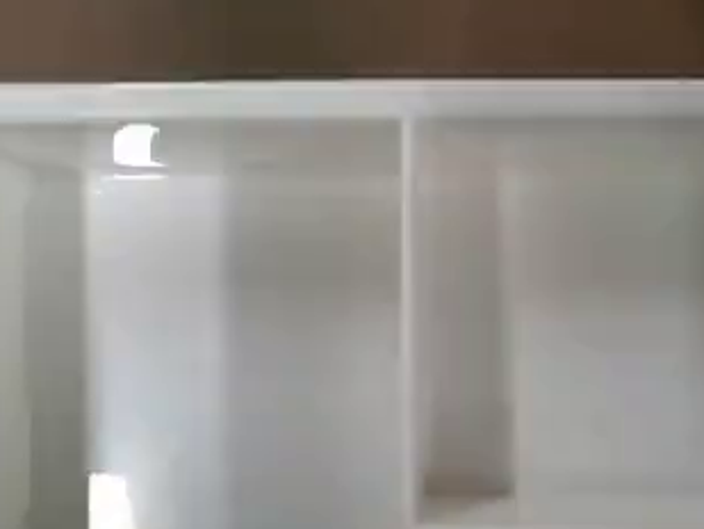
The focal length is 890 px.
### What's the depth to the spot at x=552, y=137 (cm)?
15.6

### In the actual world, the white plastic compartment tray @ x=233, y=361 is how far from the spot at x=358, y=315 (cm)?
2.6

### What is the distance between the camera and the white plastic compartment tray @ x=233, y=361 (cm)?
17.5

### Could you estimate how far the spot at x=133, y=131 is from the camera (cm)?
15.6

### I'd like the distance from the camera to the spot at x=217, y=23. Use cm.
42.9

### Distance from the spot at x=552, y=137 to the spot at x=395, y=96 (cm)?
3.0

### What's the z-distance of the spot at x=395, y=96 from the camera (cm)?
14.8

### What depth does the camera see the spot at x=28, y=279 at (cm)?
17.6

